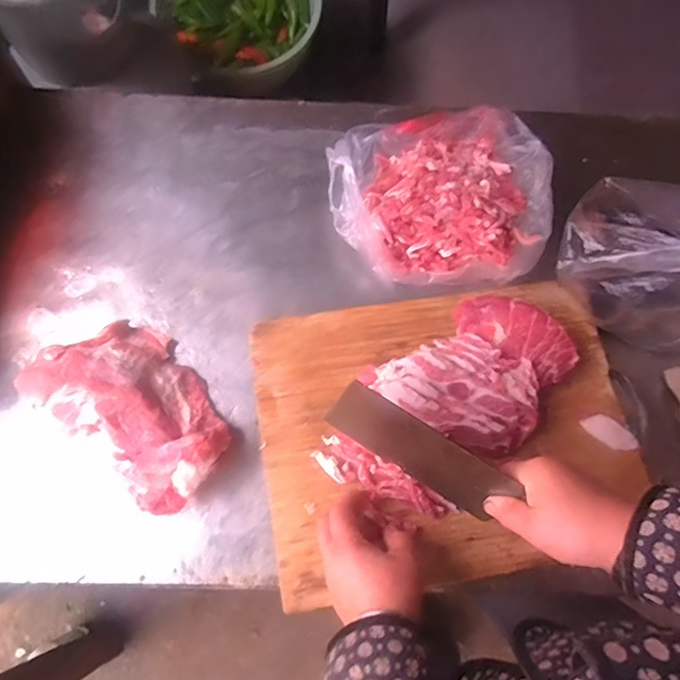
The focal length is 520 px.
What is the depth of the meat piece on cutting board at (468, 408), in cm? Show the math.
Edge pixels: (363, 488), (542, 309)
Real size ~ 26.6 cm
Apparent size = sqrt((542 - 363)**2 + (488 - 309)**2) = 253 px
Depth = focal length * real size / apparent size = 520 * 26.6 / 253 = 54.7 cm
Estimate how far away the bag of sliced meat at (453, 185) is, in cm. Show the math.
Edge pixels: (327, 195), (552, 195)
Real size ~ 26.7 cm
Apparent size = 552 - 327 = 225 px
Depth = focal length * real size / apparent size = 520 * 26.7 / 225 = 61.7 cm
